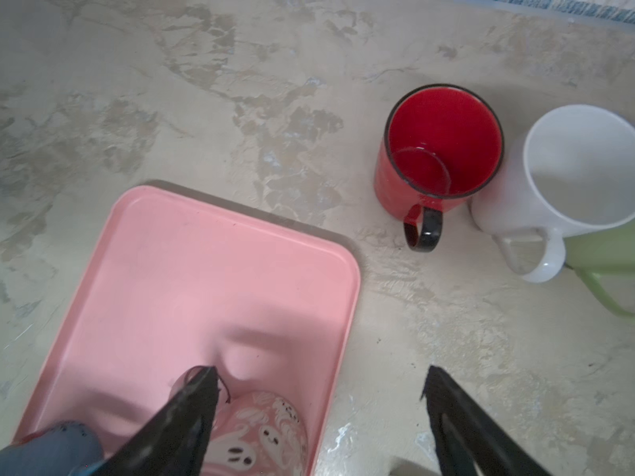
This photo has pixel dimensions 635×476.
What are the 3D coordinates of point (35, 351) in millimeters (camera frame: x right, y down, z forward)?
(-284, 107, 277)

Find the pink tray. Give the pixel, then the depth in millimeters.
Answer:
[192, 268], 278 millimeters

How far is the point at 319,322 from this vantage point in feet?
0.85

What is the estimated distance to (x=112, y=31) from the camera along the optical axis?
1.134ft

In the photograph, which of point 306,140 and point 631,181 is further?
point 306,140

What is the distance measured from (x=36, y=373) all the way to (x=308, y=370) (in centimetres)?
27.2

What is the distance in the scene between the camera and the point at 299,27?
328mm

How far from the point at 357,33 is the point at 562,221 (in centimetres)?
29.1

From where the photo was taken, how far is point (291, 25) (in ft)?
1.08

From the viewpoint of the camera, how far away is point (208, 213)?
287mm

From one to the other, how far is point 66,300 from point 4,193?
14.8cm

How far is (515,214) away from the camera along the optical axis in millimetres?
198

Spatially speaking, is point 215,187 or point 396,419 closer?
point 396,419

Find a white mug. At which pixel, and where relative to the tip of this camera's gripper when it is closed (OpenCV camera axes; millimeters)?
(581, 173), offset (211, -98, 115)

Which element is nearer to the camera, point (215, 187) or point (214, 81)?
point (215, 187)

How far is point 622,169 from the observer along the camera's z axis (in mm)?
180

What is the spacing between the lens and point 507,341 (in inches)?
9.83

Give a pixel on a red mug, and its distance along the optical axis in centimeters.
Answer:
(438,151), 27.1 centimeters

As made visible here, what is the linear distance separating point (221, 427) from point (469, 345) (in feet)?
0.72

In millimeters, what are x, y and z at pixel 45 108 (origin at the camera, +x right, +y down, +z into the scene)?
(-330, -147, 330)
